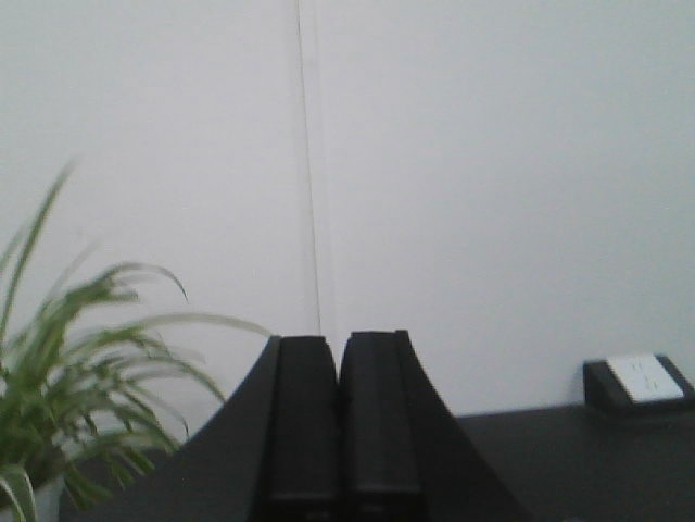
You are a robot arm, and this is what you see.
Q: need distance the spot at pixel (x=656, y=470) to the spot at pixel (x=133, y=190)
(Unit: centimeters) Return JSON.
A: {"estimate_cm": 78.8}
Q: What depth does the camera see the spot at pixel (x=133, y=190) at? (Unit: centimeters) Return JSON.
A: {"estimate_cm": 81.7}
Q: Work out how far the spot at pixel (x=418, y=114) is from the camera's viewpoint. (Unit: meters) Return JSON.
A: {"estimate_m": 0.869}
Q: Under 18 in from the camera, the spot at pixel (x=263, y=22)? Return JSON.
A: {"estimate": false}
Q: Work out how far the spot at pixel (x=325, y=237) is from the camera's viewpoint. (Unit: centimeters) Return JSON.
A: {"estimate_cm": 85.7}
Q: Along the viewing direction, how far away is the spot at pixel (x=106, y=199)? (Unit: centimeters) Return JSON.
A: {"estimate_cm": 81.3}
